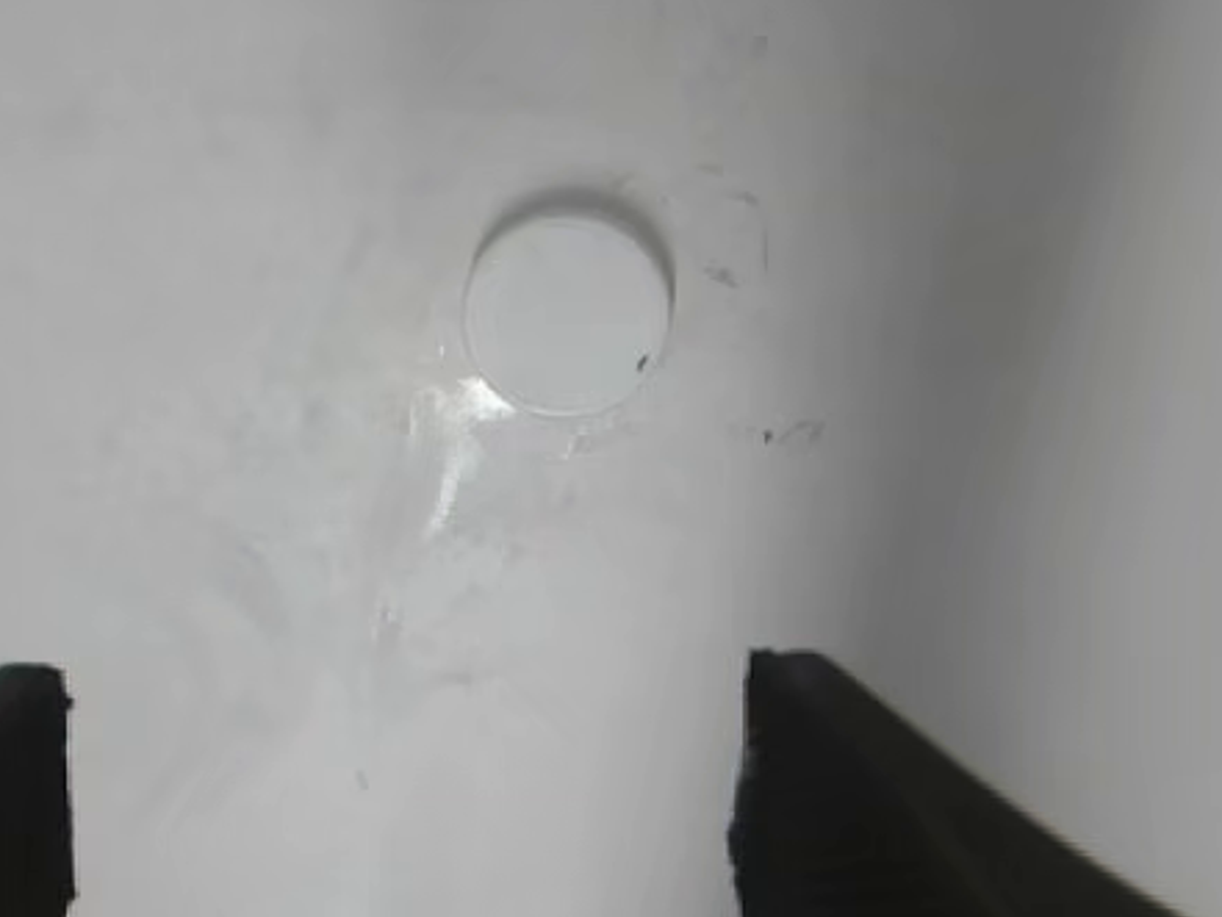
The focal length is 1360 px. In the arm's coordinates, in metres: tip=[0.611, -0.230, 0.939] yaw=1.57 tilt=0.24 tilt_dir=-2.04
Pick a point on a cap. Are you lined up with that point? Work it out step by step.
Cap: at (569, 317)
Where the gripper would land: (556, 371)
Error right in the image ≈ 0.002 m
Error up in the image ≈ 0.011 m
Image right, in the arm's axes = (cos(yaw), sin(yaw)) = (cos(1.57), sin(1.57)) = (0.001, 1.000)
Image up, in the arm's axes = (-sin(yaw), cos(yaw)) = (-1.000, 0.001)
Move = error right * image right + error up * image up = 0.002 * (0.001, 1.000) + 0.011 * (-1.000, 0.001) = (-0.011, 0.002) m
New position = tip + move = (0.611, -0.230) + (-0.011, 0.002) = (0.600, -0.228) m
Distance to move = sqrt((-0.011)^2 + 0.002^2) = 0.011 m
Lined up (within 0.02 m)? 0.011 < 0.02, so yes
